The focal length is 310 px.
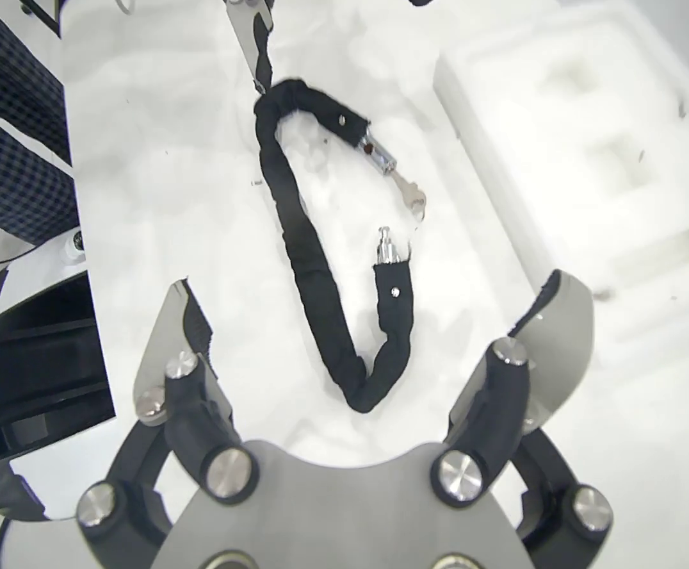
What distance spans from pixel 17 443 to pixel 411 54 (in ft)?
3.29

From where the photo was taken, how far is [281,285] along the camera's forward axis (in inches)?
11.54

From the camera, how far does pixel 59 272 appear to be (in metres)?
0.65

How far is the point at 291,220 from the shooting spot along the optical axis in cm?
28.5

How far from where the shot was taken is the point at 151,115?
13.64 inches

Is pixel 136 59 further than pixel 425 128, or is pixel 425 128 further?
pixel 136 59

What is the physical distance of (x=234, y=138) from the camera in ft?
1.06

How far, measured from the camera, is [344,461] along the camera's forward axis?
263 millimetres

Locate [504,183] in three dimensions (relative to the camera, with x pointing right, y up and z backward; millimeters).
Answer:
(133, 84, -247)

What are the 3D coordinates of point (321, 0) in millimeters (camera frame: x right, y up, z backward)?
(-30, 345, -342)

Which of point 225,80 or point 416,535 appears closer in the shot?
point 416,535

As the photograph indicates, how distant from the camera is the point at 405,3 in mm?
323

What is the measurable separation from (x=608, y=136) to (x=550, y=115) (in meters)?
0.05

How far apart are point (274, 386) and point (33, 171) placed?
780 mm

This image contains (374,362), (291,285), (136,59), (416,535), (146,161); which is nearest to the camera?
(416,535)

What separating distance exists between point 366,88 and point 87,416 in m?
0.76

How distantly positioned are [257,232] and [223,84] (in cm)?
19.2

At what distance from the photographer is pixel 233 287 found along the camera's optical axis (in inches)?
11.81

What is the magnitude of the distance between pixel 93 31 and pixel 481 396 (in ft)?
2.09

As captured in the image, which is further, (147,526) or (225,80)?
(225,80)

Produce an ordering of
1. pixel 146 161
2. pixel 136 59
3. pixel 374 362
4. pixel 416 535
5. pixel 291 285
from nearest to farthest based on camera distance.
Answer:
pixel 416 535, pixel 374 362, pixel 291 285, pixel 146 161, pixel 136 59

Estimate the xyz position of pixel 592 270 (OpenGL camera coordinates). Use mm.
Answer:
(190, 9, -222)

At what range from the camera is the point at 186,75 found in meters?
0.35
